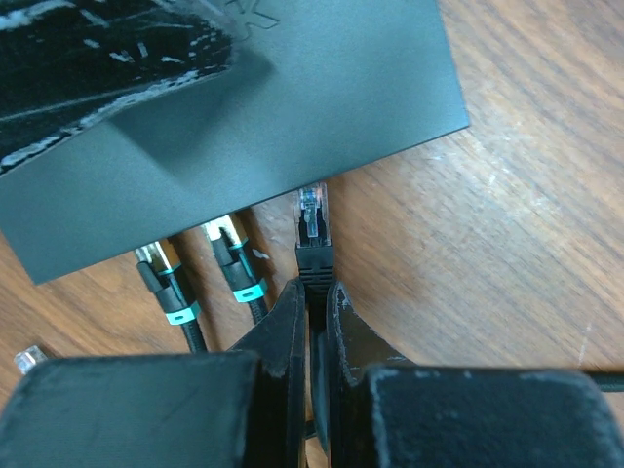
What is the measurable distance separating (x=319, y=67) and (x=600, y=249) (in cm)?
11.6

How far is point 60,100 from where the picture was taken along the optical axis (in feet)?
0.232

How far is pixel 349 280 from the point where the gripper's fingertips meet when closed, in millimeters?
13

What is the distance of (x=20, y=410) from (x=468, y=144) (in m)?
0.132

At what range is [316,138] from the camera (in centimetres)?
11.1

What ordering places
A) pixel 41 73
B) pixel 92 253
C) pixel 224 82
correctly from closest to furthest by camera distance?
pixel 41 73 < pixel 224 82 < pixel 92 253

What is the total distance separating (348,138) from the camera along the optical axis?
0.110 meters

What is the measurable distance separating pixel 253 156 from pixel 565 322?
0.130 metres

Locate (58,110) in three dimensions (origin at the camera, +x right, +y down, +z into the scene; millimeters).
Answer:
(-50, -24, 72)

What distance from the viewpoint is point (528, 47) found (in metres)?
0.119

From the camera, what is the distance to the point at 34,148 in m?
0.074

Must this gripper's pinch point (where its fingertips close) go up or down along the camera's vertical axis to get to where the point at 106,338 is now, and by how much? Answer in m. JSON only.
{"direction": "down", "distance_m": 0.027}

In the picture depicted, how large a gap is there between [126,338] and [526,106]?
185 mm

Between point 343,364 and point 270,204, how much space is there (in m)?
0.083

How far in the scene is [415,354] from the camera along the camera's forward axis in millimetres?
157

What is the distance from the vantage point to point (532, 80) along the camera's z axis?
0.398 ft

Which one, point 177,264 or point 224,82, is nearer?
point 224,82

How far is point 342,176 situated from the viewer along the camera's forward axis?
0.138m

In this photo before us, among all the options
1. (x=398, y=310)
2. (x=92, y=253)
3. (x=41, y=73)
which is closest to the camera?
(x=41, y=73)

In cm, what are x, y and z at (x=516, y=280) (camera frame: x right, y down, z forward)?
(7.3, 1.5, 14.2)

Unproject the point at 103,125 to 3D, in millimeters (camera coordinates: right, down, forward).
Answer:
(-66, -35, 116)

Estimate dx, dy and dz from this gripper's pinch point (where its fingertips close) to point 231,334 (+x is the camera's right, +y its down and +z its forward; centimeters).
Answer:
(-3.7, 2.3, 1.5)

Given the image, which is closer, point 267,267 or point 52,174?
point 52,174

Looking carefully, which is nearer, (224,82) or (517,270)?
(224,82)

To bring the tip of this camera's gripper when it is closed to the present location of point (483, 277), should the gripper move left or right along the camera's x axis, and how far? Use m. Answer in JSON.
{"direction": "right", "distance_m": 0.063}

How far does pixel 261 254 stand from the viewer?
15.1 centimetres
